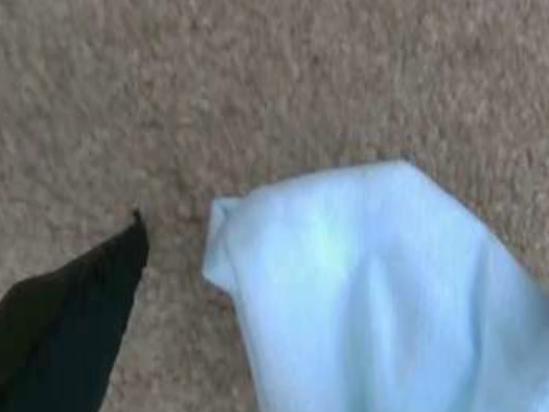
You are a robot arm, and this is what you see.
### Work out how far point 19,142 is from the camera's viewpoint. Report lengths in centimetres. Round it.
12cm.

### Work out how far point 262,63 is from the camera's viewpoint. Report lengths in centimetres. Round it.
13cm.

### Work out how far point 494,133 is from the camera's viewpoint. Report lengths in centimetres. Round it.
14cm.

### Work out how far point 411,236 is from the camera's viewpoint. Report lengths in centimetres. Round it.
13cm.

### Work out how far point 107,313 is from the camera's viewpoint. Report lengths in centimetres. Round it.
10cm.

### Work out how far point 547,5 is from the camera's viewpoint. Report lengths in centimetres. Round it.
14cm.

